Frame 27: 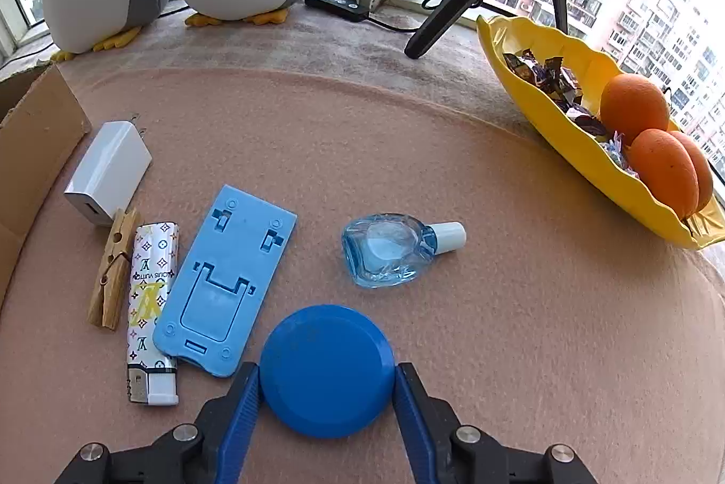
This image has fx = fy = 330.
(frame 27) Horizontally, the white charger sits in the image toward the left.
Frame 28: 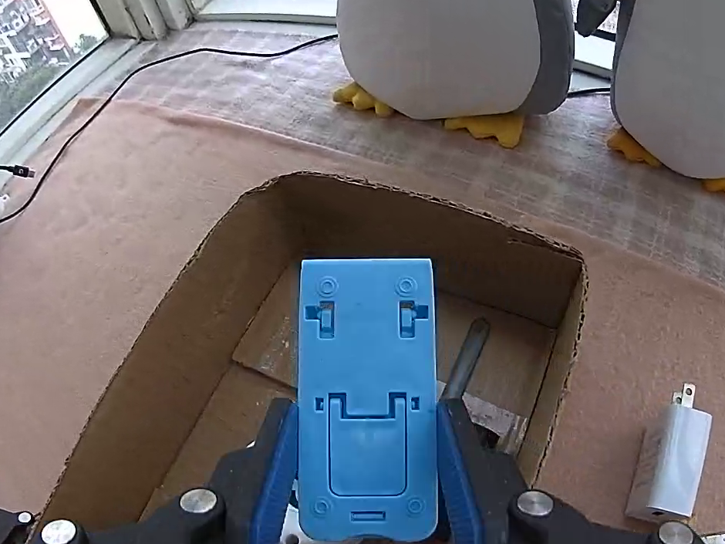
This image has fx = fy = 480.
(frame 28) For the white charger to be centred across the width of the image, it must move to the left.
